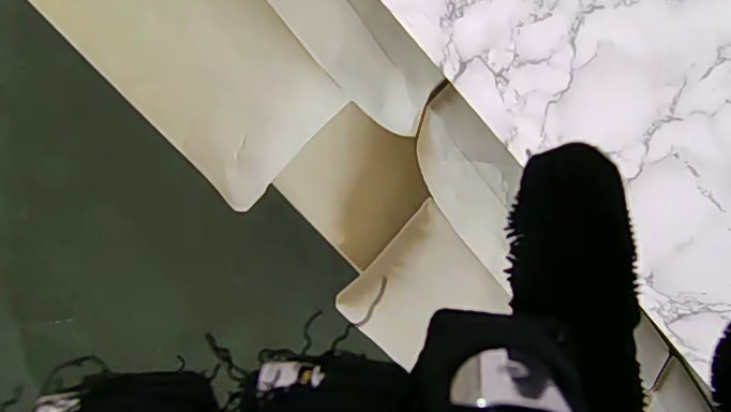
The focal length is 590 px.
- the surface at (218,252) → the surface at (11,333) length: 160 mm
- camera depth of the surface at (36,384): 461 mm
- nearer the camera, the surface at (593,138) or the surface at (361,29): the surface at (593,138)
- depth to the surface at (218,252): 524 mm
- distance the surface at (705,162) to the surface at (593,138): 77 mm
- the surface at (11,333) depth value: 452 mm
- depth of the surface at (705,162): 332 mm
